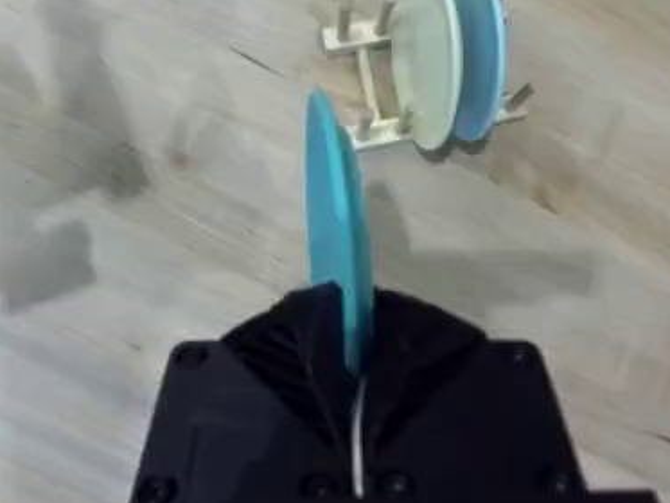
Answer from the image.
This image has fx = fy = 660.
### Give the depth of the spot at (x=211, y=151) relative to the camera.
approx. 0.451 metres

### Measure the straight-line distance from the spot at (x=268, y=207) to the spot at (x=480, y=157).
approx. 0.150 metres

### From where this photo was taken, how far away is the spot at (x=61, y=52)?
approx. 0.451 metres

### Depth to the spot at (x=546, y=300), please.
approx. 0.451 metres

